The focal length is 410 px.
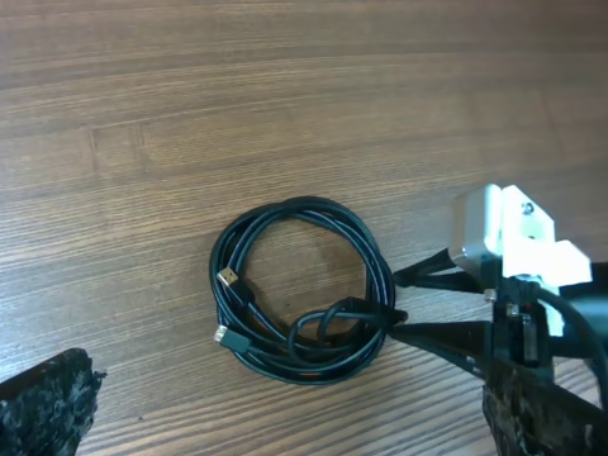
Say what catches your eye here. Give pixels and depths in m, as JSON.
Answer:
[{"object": "coil", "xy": [298, 209], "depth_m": 0.336}]

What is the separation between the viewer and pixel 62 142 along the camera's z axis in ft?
1.031

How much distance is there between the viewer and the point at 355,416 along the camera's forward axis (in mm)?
323

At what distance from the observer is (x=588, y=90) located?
50.6cm

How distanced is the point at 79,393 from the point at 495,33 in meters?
0.553

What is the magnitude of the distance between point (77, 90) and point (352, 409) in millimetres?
340

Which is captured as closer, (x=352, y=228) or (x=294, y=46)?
(x=352, y=228)

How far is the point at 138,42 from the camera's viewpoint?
355 mm

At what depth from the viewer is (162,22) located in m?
0.367

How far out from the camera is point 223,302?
0.974 ft

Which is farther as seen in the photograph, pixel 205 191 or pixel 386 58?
pixel 386 58

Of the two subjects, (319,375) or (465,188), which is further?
(465,188)

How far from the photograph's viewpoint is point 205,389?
298 mm

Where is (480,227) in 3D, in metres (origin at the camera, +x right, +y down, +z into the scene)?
(0.085, 0.000, 0.199)

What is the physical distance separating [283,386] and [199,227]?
0.141m

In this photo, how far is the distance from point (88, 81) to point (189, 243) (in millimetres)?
160

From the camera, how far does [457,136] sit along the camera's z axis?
0.429 m

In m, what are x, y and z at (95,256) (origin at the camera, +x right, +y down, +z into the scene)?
(-0.155, 0.021, 0.300)
